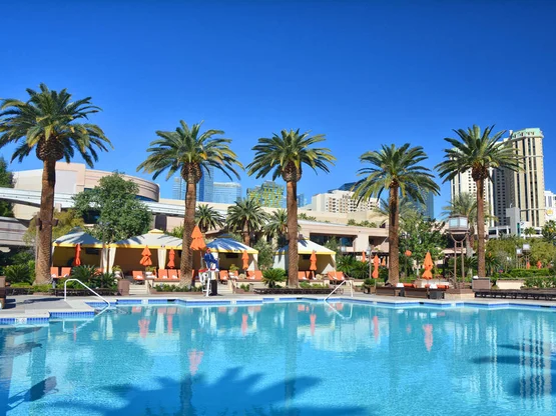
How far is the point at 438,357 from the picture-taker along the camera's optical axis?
1194 centimetres

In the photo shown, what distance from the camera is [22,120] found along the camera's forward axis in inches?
996

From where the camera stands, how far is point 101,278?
2579 cm

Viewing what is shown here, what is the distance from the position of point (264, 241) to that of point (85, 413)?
42575 millimetres

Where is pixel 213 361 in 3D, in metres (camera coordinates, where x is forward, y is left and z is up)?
(11.16, 1.42, -3.42)

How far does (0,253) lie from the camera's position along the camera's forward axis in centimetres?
3976

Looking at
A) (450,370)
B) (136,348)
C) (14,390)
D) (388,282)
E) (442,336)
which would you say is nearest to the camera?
(14,390)

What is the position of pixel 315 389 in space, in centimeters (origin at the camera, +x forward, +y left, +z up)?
(899, -67, -326)

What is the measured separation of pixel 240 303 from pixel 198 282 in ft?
22.1

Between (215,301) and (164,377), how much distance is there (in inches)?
594

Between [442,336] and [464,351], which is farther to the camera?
[442,336]

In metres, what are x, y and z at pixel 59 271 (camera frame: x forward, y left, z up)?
(31.62, 13.69, -3.99)

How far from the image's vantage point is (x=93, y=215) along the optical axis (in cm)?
5232

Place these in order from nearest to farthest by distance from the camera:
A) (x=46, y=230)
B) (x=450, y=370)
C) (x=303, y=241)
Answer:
(x=450, y=370), (x=46, y=230), (x=303, y=241)

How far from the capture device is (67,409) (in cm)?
761

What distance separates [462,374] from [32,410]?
7.86 metres

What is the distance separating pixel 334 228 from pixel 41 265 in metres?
40.2

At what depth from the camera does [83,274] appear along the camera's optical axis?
83.1 feet

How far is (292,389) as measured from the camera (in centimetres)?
897

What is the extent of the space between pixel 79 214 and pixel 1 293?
2917 cm

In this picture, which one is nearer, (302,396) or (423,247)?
(302,396)

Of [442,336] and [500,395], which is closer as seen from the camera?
[500,395]

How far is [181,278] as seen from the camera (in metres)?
28.5
